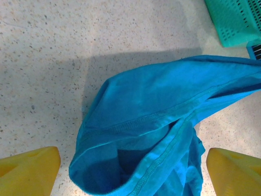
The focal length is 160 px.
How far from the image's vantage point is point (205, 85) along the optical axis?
0.27 metres

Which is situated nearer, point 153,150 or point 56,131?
point 153,150

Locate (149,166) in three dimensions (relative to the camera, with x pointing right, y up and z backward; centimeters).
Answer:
(2.2, -7.7, -17.6)

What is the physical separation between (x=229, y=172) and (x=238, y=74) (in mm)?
285

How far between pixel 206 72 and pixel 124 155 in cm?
19.7

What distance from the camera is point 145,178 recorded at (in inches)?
6.63

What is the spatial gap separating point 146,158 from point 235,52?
54.8 centimetres

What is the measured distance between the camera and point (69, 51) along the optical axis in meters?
0.25

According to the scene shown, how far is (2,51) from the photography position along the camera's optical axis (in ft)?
0.67

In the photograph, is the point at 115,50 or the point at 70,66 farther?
the point at 115,50

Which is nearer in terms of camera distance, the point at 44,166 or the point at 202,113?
the point at 44,166

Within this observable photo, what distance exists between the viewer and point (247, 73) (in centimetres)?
30.2

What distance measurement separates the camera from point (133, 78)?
212 millimetres

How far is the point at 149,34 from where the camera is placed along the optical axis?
34.6cm

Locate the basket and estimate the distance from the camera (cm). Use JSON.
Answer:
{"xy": [236, 20], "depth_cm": 43.0}

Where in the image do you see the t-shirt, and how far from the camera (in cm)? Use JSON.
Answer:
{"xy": [163, 122], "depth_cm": 20.3}

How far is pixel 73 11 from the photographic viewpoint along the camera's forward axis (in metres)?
0.27

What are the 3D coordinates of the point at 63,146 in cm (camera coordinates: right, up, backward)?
(-9.0, -6.5, -21.2)

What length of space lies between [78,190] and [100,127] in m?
0.10
